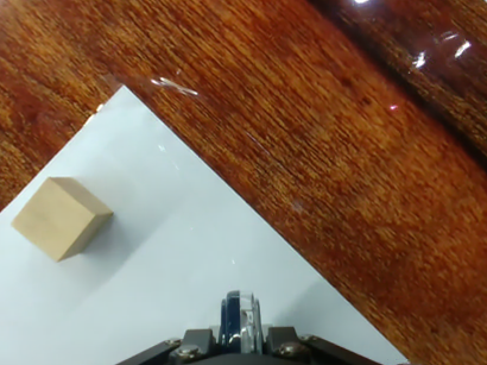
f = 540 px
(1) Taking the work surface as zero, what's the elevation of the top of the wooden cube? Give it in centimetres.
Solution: 3.1 centimetres
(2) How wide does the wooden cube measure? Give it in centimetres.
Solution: 3.7 centimetres
